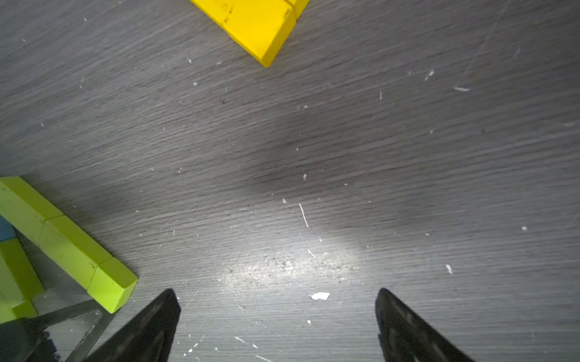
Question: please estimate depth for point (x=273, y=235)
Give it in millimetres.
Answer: About 144 mm.

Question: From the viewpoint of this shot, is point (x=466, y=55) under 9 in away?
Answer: Yes.

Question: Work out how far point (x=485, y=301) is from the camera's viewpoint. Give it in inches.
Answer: About 4.7 in.

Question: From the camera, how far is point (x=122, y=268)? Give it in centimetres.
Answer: About 17.7 cm.

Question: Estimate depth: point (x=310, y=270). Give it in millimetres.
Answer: About 142 mm.

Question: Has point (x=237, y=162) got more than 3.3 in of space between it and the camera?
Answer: Yes.

